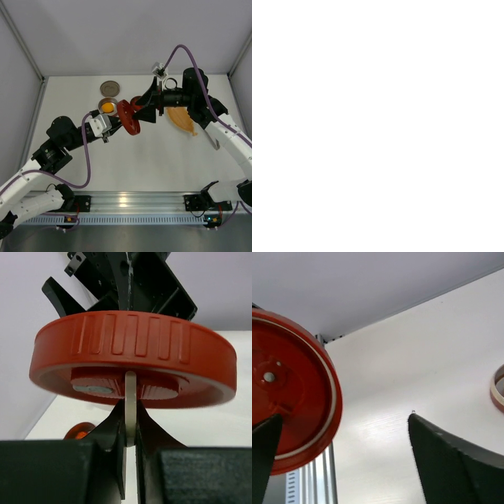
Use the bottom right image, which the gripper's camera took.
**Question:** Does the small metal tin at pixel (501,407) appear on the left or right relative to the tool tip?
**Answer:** Right

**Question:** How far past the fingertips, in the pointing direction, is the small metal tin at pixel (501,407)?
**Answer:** About 16.4 cm

